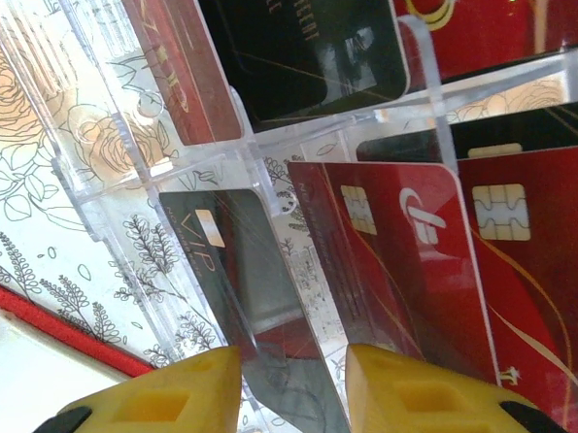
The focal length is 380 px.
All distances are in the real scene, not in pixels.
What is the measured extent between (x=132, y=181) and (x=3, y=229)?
1.87 inches

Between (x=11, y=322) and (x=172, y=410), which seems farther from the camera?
(x=11, y=322)

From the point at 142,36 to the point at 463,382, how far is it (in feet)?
0.44

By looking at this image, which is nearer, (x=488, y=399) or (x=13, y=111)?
(x=488, y=399)

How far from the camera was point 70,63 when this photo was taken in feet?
0.41

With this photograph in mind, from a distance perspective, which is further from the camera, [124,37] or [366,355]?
[124,37]

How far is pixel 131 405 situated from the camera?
0.218 ft

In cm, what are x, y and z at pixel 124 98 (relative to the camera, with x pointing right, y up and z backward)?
(-5.7, 4.1, -13.1)

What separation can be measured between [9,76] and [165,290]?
0.09 m

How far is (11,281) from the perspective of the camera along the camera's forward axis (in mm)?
137

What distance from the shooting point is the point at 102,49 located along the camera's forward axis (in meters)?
0.13

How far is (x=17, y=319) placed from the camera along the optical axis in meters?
0.14

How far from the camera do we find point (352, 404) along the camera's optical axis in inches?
3.42

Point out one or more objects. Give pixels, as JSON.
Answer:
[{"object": "holder", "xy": [252, 172]}, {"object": "clear plastic rack", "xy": [113, 209]}, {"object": "dark grey VIP card", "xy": [249, 267]}]

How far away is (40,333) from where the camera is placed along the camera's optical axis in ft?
0.46

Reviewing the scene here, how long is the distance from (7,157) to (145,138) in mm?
46

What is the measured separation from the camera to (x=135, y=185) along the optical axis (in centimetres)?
13.8

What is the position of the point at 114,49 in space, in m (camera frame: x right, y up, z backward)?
(-0.059, 0.056, -0.126)
